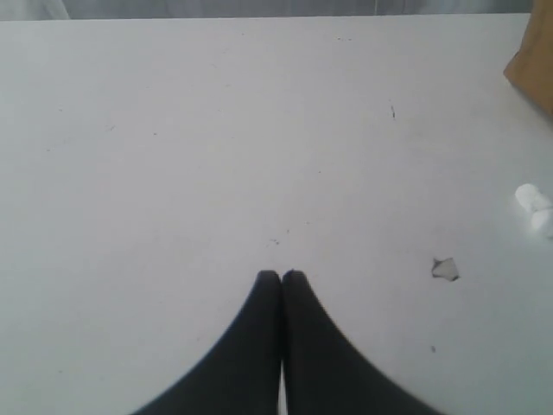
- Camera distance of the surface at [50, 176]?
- Approx. 44.6cm.
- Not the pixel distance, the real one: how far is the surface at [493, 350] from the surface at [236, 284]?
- Approx. 19.1cm.
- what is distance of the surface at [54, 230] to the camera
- Approx. 39.3cm.
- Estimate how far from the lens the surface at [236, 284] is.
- Approx. 34.3cm.
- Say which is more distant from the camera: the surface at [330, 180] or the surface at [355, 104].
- The surface at [355, 104].
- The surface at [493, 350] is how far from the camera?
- Approx. 29.6cm.
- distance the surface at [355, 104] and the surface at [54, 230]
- Approx. 35.3cm.
